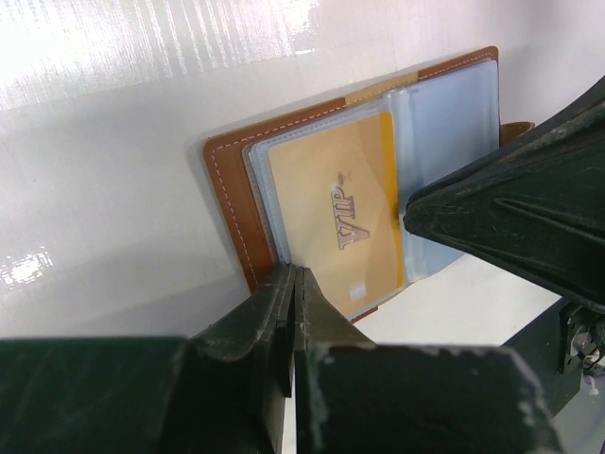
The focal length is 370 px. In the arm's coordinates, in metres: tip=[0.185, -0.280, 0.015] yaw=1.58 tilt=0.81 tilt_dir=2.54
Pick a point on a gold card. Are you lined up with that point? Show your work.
Gold card: at (331, 218)
Spot straight below the gripper: (287, 263)
Error right in the picture ≈ 0.016 m
Error up in the picture ≈ 0.021 m
Picture right, in the arm's axes = (cos(yaw), sin(yaw)) = (cos(1.58), sin(1.58)) = (-0.009, 1.000)
Picture up, in the arm's axes = (-sin(yaw), cos(yaw)) = (-1.000, -0.009)
Move = error right · picture right + error up · picture up = 0.016 · (-0.009, 1.000) + 0.021 · (-1.000, -0.009) = (-0.021, 0.016) m
New position = tip + move = (0.185, -0.280) + (-0.021, 0.016) = (0.164, -0.264) m
Distance to move = √((-0.021)² + 0.016²) = 0.026 m
Lined up (within 0.02 m)? 0.026 ≥ 0.02, so no
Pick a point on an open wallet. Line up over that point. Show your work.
Open wallet: at (228, 199)
Spot straight below the gripper: (287, 263)
Error right in the picture ≈ -0.025 m
Error up in the picture ≈ 0.031 m
Picture right, in the arm's axes = (cos(yaw), sin(yaw)) = (cos(1.58), sin(1.58)) = (-0.009, 1.000)
Picture up, in the arm's axes = (-sin(yaw), cos(yaw)) = (-1.000, -0.009)
Move = error right · picture right + error up · picture up = -0.025 · (-0.009, 1.000) + 0.031 · (-1.000, -0.009) = (-0.031, -0.025) m
New position = tip + move = (0.185, -0.280) + (-0.031, -0.025) = (0.154, -0.305) m
Distance to move = √((-0.031)² + (-0.025)²) = 0.040 m
Lined up already (within 0.02 m)? 0.040 ≥ 0.02, so no
